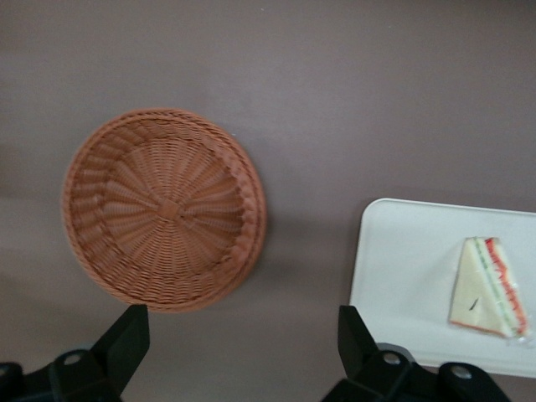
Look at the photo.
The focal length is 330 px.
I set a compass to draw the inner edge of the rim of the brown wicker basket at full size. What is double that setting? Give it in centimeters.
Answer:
27.4 cm.
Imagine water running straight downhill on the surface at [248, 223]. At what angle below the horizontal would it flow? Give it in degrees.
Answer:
56 deg.
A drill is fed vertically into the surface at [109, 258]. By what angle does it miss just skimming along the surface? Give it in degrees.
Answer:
34 deg.
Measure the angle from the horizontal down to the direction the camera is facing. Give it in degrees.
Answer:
82 deg.
